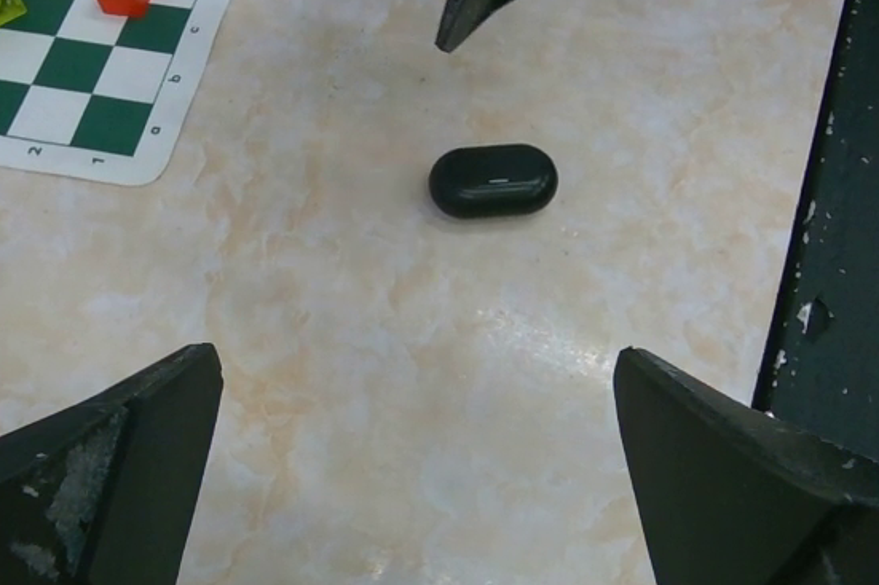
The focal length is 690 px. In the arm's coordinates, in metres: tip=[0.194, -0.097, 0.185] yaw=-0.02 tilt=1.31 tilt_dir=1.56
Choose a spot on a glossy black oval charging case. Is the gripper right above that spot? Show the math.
Glossy black oval charging case: at (492, 182)
Spot straight below the gripper: (421, 491)
Offset right in the image: about 0.037 m
Offset up in the image: about 0.149 m
Image right, in the arm's axes = (cos(yaw), sin(yaw)) = (cos(-0.02), sin(-0.02)) = (1.000, -0.020)
Image up, in the arm's axes = (-sin(yaw), cos(yaw)) = (0.020, 1.000)
Move = offset right * image right + offset up * image up = 0.037 * (1.000, -0.020) + 0.149 * (0.020, 1.000) = (0.040, 0.148) m
New position = tip + move = (0.194, -0.097) + (0.040, 0.148) = (0.234, 0.051) m
Distance to move = sqrt(0.040^2 + 0.148^2) = 0.153 m
Lined up (within 0.02 m)? 0.153 >= 0.02, so no
